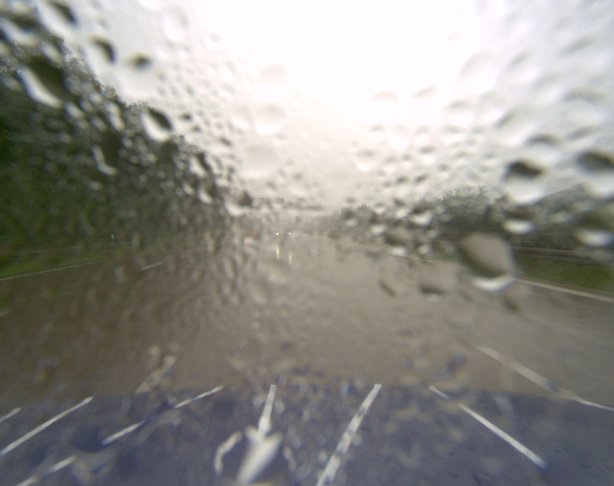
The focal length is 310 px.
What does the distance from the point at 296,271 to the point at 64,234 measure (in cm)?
1887

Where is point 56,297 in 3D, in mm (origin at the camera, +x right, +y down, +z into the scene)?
(-6520, 1406, 7381)

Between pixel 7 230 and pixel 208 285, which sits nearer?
pixel 208 285

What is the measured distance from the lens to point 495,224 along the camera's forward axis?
163 ft

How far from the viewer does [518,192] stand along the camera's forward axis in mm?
46253

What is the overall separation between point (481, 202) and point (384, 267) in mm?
45289

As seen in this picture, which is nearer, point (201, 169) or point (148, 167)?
point (148, 167)

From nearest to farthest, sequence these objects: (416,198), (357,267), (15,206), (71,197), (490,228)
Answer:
(357,267), (15,206), (71,197), (490,228), (416,198)

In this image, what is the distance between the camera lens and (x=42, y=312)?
19.8ft

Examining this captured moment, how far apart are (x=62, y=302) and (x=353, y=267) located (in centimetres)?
978

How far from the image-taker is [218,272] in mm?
11389

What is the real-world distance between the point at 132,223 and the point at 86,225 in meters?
7.64

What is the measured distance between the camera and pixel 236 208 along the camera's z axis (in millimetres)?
64858

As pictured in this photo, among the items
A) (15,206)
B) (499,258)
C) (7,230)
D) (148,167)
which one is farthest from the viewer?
(148,167)

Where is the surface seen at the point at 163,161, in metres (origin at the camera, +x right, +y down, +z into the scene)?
(-29.82, -16.77, 60.02)

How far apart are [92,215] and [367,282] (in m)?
27.0

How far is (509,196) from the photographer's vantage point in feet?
151

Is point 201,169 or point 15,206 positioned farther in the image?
point 201,169

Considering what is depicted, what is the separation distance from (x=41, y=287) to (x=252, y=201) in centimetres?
5848

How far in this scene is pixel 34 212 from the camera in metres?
17.9

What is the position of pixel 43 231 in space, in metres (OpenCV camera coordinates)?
(-16.42, -0.67, 17.41)

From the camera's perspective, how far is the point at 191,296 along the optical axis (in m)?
7.62

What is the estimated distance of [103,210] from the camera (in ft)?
89.4
